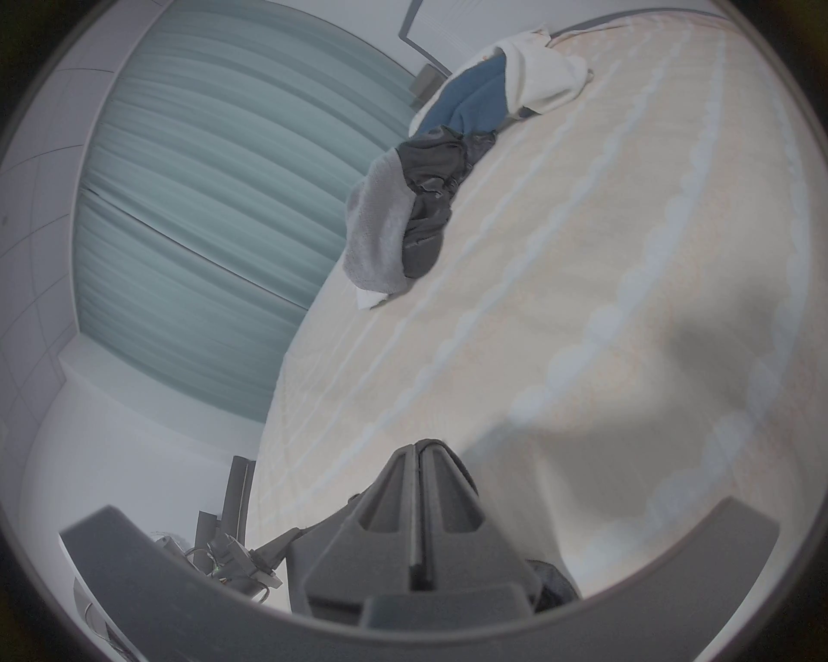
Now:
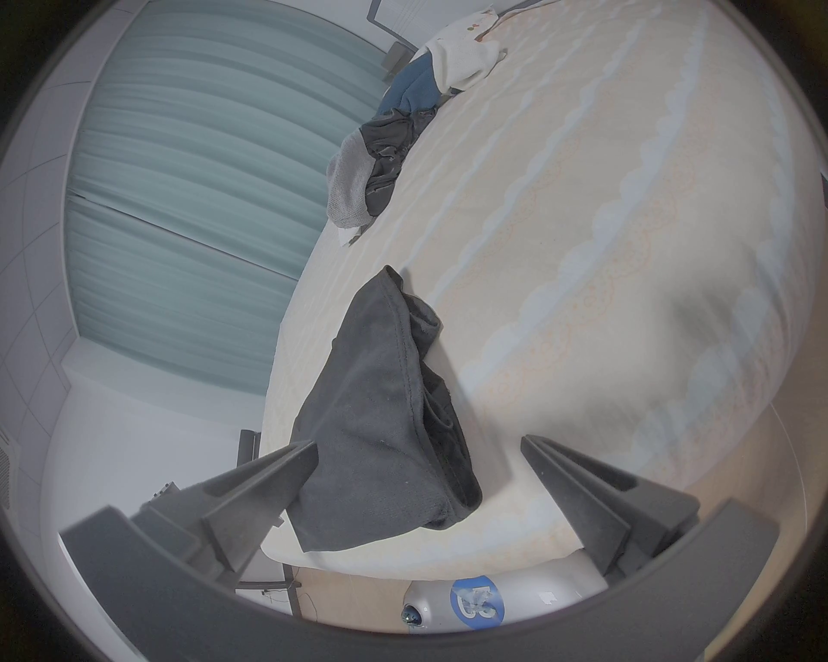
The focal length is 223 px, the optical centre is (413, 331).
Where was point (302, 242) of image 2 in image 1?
[313, 269]
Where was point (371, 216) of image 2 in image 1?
[408, 279]
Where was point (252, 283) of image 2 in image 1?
[258, 308]
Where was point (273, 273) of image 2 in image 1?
[280, 300]
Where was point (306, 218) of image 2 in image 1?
[319, 245]
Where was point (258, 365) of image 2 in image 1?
[257, 391]
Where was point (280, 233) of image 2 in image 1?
[290, 259]
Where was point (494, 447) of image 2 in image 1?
out of view
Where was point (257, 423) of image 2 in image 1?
[251, 449]
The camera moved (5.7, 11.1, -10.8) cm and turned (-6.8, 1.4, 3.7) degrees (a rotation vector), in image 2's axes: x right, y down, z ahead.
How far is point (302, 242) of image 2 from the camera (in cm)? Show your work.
Match in image 1: (313, 269)
Lens distortion: too large to triangulate
Depth by eye: about 146.4 cm
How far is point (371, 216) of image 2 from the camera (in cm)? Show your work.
Match in image 1: (408, 279)
Lens distortion: too large to triangulate
Depth by eye: about 37.1 cm
